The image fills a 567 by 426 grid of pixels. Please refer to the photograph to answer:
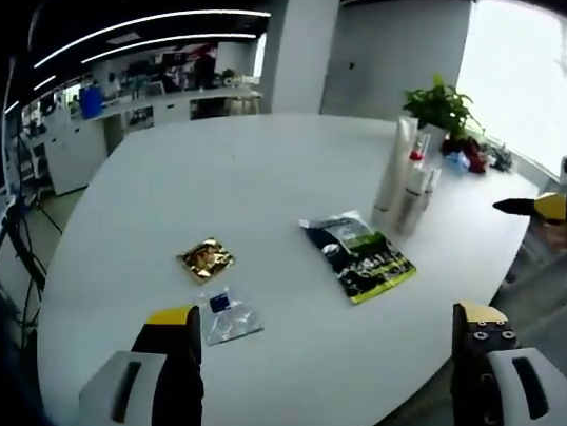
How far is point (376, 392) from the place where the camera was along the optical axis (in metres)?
0.143

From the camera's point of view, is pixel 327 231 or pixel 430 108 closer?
pixel 327 231

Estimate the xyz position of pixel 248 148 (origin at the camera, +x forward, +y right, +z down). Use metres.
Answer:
(0.633, -0.107, -0.188)

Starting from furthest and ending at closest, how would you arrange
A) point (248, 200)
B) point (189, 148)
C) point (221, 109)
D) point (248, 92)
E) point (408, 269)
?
1. point (221, 109)
2. point (248, 92)
3. point (189, 148)
4. point (248, 200)
5. point (408, 269)

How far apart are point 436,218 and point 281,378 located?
41.5 cm

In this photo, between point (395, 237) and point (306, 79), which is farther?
point (306, 79)

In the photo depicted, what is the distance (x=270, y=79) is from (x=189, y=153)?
94.82 inches

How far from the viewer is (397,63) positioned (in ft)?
6.655

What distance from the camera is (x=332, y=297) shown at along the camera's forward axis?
0.240 metres

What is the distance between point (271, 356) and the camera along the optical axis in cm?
18.1

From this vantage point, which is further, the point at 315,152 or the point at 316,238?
the point at 315,152

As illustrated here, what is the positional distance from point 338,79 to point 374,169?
3103mm

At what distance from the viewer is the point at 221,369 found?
0.165m

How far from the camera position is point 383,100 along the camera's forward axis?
95.28 inches

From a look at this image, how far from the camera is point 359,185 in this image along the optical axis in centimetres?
47.7

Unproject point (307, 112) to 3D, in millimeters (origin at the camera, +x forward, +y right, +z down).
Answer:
(2797, 285, -1361)

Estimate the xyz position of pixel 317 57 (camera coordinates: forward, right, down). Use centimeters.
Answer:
(232.5, 35.3, -198.4)

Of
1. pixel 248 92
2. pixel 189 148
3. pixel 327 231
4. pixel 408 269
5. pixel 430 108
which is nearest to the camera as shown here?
pixel 408 269

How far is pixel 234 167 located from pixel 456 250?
1.648 ft

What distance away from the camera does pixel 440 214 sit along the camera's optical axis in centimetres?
39.8

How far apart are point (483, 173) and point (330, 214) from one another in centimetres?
94.0

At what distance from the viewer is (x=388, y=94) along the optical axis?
2.316 meters

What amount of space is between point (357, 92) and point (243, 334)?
3.301m
